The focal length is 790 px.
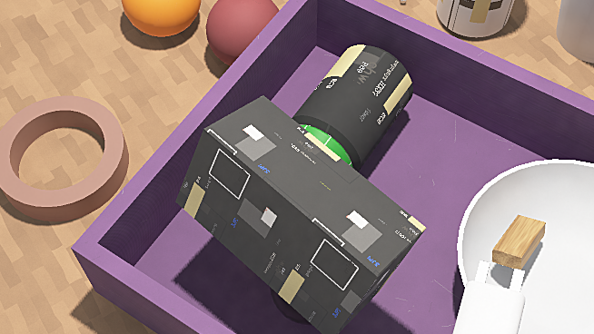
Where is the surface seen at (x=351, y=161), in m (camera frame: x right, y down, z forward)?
(0.040, -0.004, 0.589)

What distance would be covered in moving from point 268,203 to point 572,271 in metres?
0.253

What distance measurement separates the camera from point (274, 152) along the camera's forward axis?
18.97 inches

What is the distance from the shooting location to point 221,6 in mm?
648

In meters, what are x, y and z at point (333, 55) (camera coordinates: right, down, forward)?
(0.032, -0.098, 0.695)

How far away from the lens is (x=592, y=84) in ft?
2.236

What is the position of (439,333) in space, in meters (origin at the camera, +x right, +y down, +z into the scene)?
(0.101, 0.118, 0.562)

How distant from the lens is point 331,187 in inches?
18.84

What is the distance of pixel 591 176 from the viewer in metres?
0.580

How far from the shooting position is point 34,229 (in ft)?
1.998

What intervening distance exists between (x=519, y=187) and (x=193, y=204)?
0.243 metres

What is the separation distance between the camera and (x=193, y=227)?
607 millimetres

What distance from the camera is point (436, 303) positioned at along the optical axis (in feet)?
1.884

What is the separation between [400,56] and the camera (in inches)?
25.46

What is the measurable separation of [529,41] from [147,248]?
38.1cm

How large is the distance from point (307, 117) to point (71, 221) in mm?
203
